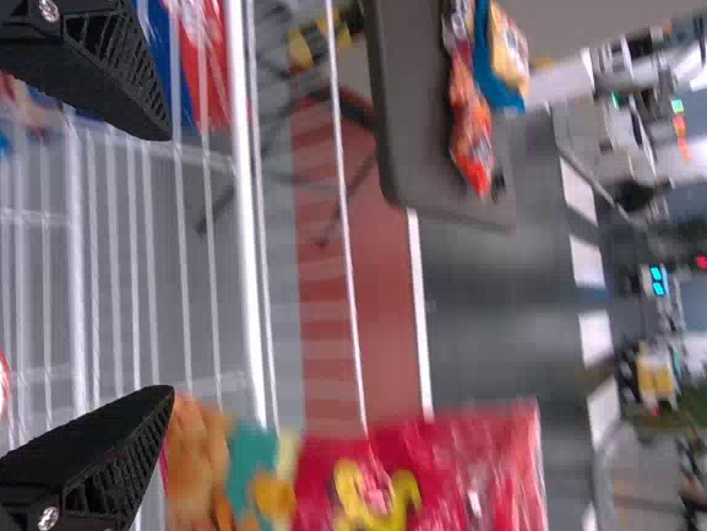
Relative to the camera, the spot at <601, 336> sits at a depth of 583 centimeters.
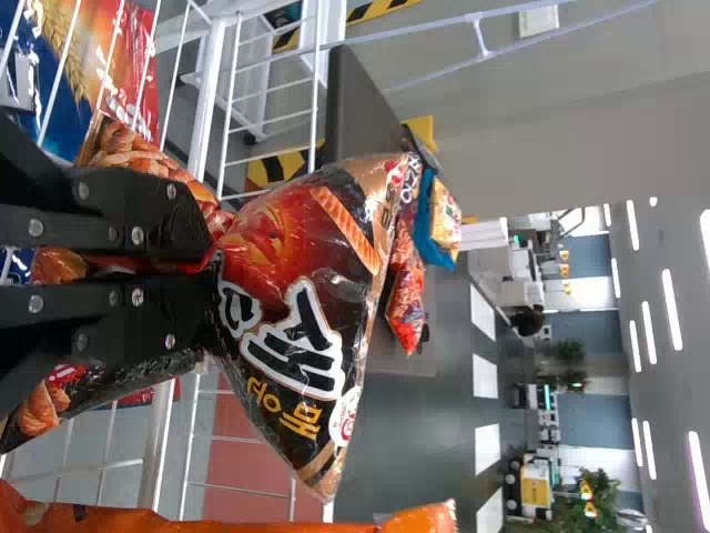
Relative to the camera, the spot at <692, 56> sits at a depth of 116 centimeters.
